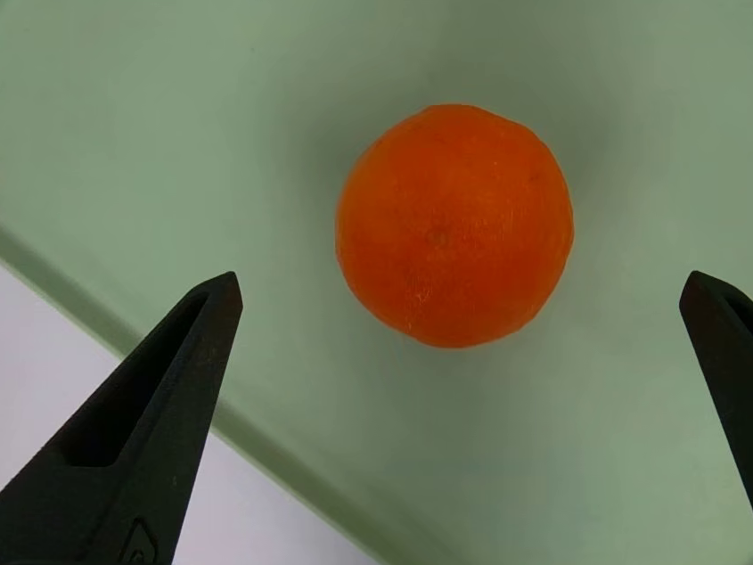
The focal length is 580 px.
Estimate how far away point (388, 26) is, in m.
0.218
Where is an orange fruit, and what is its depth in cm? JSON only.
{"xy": [454, 225], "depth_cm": 15.3}
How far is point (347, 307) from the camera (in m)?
0.232
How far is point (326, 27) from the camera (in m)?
0.219
